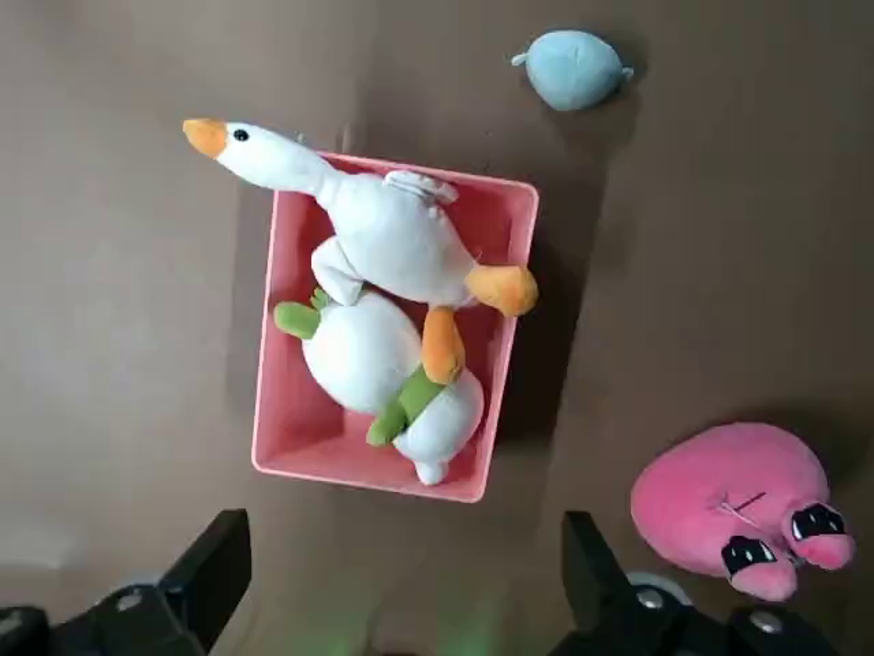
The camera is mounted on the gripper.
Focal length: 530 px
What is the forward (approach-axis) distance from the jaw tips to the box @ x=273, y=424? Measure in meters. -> 0.397 m
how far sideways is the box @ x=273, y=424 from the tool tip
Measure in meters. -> 0.168 m to the left
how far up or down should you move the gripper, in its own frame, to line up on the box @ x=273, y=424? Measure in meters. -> 0.092 m down
